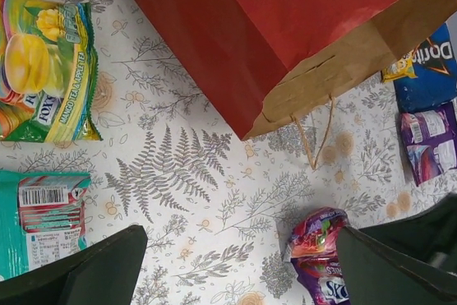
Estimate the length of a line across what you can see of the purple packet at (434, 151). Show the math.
Physical span ≈ 12.1 cm
Edge pixels: (425, 112), (440, 173)
Span in the image = √((440 − 425)² + (173 − 112)²) = 63 px
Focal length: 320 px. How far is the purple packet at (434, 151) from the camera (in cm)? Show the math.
Distance = focal length × physical span / span in the image = 320 × 12.1 / 63 = 61.5 cm
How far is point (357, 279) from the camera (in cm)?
12.3
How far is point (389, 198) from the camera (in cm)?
56.6
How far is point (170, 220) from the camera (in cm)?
36.1
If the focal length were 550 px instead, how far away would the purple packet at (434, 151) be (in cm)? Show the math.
Distance = focal length × physical span / span in the image = 550 × 12.1 / 63 = 105.6 cm
